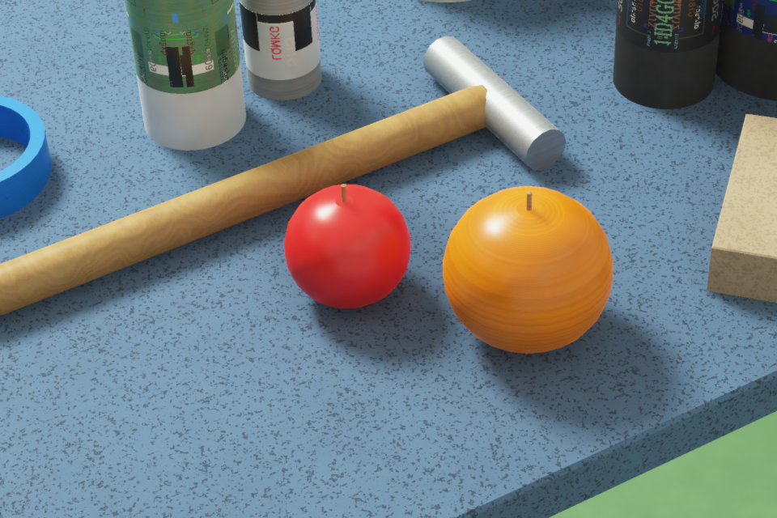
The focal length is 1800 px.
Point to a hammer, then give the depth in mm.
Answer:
(295, 177), 981 mm

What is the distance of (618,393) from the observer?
0.88 m

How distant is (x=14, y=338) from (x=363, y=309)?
7.07 inches

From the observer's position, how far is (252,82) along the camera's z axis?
107.3cm

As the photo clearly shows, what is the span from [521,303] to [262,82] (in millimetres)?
284

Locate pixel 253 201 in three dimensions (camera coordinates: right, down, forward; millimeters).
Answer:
(-73, -31, 972)

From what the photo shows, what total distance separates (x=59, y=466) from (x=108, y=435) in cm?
2.9

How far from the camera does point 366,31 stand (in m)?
1.12

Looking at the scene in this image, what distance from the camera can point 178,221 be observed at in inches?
37.61

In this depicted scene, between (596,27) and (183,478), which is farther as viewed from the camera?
(596,27)

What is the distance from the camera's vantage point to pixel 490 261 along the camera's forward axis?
854mm

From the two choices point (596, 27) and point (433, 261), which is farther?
point (596, 27)

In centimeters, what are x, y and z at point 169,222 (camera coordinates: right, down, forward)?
(-11.6, -2.0, 95.3)

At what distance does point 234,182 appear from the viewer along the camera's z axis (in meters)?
0.97

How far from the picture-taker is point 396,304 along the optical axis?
931mm

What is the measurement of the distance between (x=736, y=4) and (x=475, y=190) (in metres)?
0.19

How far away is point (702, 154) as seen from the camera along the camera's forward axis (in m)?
1.02

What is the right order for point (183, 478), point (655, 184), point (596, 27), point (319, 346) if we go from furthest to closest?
1. point (596, 27)
2. point (655, 184)
3. point (319, 346)
4. point (183, 478)
